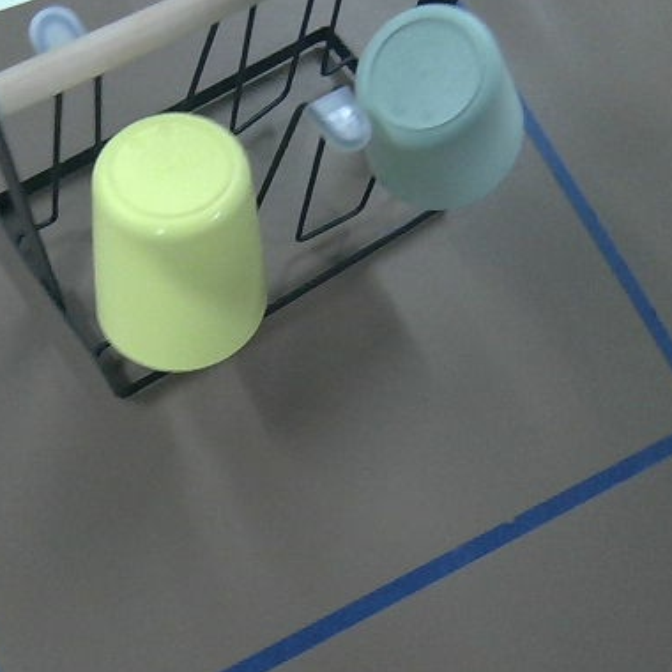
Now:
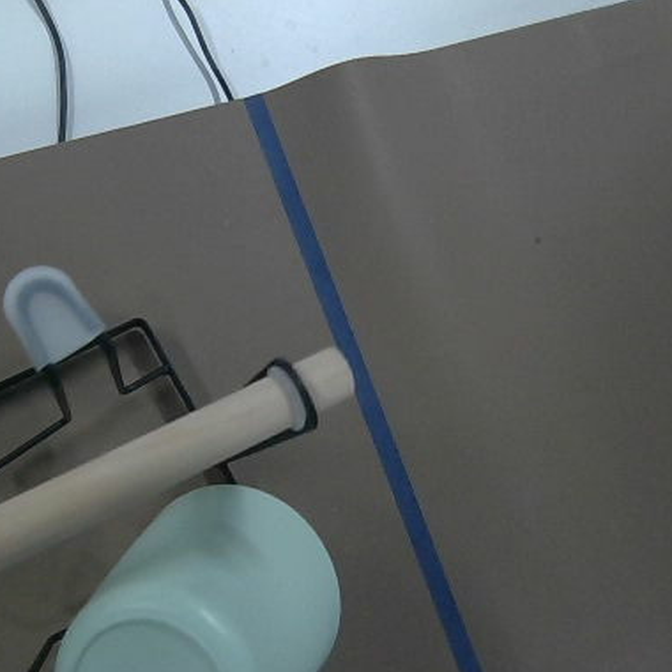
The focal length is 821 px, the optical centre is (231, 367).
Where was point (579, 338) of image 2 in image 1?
[664, 23]
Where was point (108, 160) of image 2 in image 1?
out of view
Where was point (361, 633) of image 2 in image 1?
[530, 231]
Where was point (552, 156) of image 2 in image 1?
out of view
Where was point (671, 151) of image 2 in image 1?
out of view
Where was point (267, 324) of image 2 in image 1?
hidden
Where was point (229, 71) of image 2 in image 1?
out of view
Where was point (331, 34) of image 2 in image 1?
out of view
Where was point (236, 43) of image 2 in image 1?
out of view
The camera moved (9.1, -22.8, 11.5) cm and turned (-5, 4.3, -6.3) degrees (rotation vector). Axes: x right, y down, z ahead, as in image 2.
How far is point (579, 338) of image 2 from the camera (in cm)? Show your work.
Match in image 1: (664, 23)
Lens distortion: small
With the camera's turn undone = (664, 23) rotated by (5, -4.3, 6.3) degrees = (641, -2)
Disparity in y = -2 - 338 = -340 px
Pixels from centre = -2 - 367 = -369 px
Depth = (focal length · move down - pixels from centre · move ahead) / disparity = (821 · (-22.8) - (-369) · 11.5) / (-340) = (-18718.8 - (-4243.5)) / (-340) = -14475.3 / (-340) = 42.6 cm
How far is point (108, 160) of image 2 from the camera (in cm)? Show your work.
Match in image 1: out of view, so can't triangulate
Depth ≈ 39.9 cm
